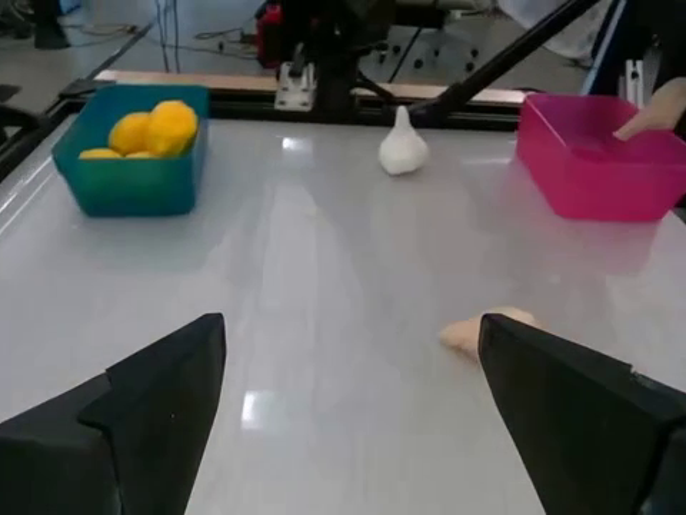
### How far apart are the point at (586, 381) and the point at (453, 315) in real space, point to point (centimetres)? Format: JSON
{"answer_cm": 30.9}

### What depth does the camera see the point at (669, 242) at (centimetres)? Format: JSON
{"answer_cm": 48.0}

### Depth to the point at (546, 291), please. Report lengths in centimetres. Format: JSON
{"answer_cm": 41.0}

